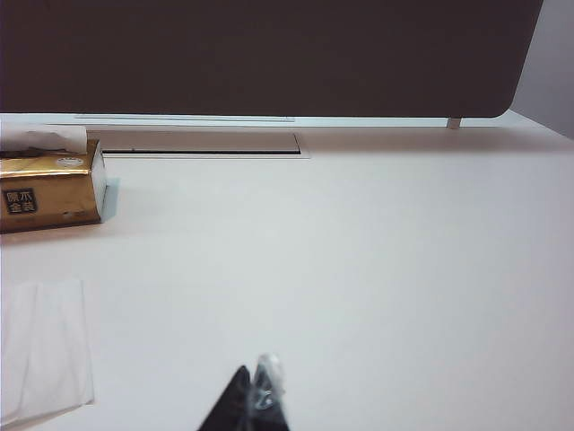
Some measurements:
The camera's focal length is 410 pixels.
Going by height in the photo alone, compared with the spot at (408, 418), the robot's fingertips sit higher.
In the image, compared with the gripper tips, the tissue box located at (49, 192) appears higher.
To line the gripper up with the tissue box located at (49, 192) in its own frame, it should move 23 cm left and 11 cm down.
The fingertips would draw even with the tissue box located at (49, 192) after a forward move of 29 cm.
